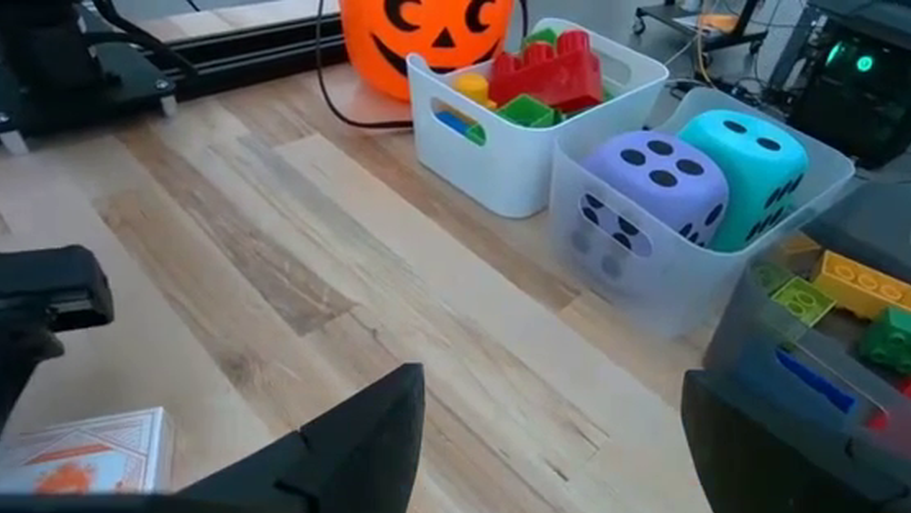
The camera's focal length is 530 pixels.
end effector tip to the green brick @ (910, 345) distance	33.2 centimetres.
